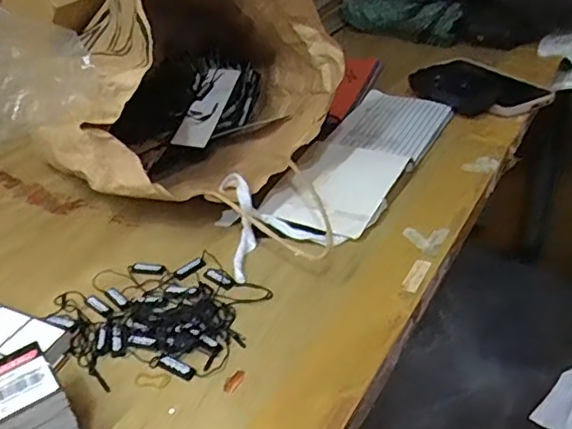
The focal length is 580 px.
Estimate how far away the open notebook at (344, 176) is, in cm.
58.0
